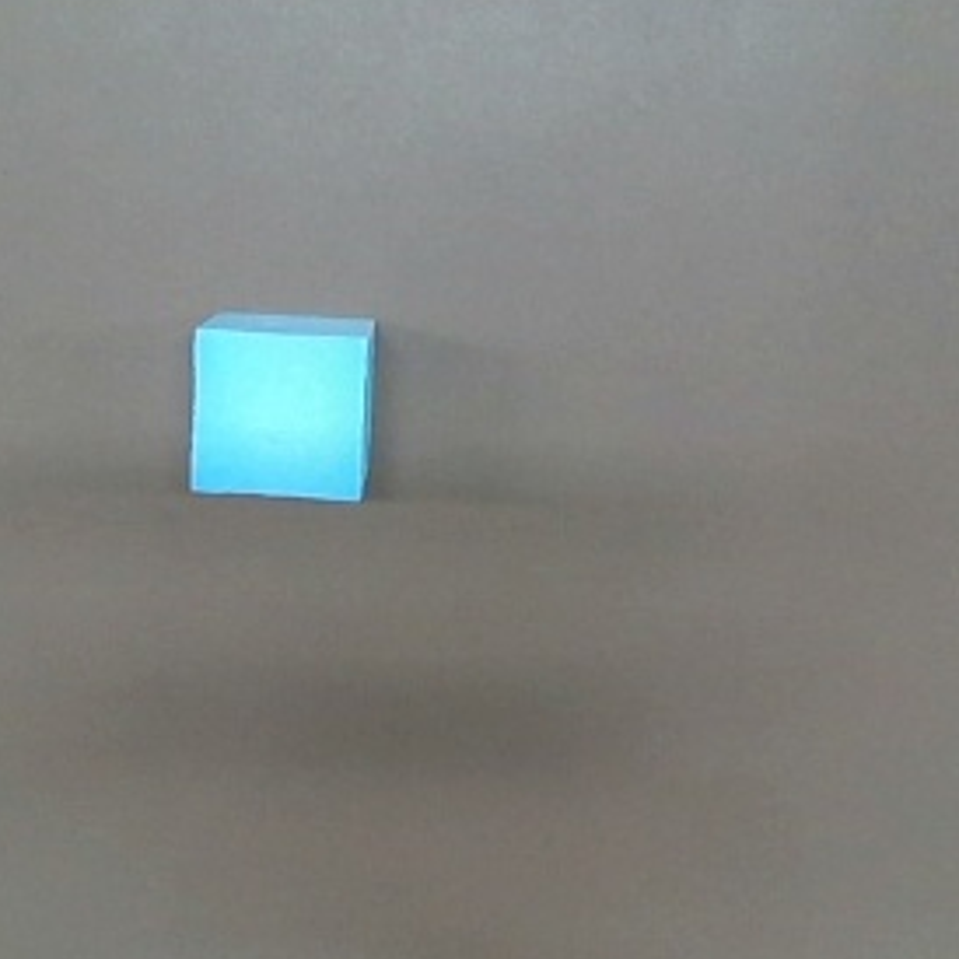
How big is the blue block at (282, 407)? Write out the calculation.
True size ≈ 6.6 cm
Edge pixels: (280, 494), (285, 316)
Size in the image = sqrt((285 - 280)^2 + (494 - 316)^2) = 178 px
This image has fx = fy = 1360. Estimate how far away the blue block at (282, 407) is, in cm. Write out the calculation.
Distance = focal length * true size / size in the image = 1360 * 6.6 / 178 = 50.4 cm
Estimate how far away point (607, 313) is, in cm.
53.3
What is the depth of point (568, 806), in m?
0.591
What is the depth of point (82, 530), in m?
0.554
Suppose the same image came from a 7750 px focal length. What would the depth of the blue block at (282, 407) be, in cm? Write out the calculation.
Distance = focal length * true size / size in the image = 7750 * 6.6 / 178 = 287.4 cm
